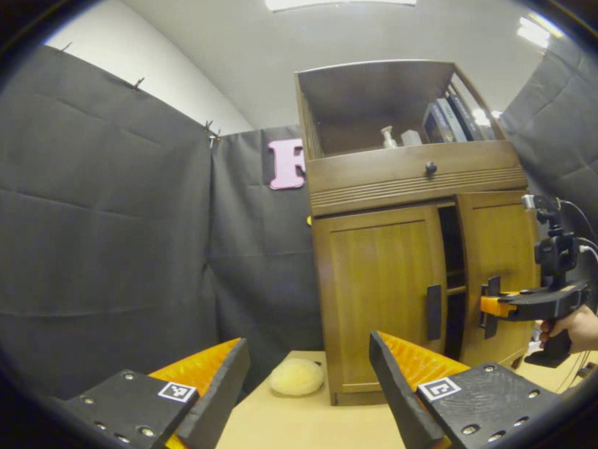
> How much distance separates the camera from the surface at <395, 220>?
487 mm.
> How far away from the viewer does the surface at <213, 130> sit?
1264 mm.
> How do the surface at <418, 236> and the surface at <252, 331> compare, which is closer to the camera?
The surface at <418, 236>.
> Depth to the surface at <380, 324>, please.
473 mm.
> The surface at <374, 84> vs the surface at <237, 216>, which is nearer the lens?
The surface at <374, 84>.
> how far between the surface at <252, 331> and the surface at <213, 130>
1316 mm.
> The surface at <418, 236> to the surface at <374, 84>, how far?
695 mm.
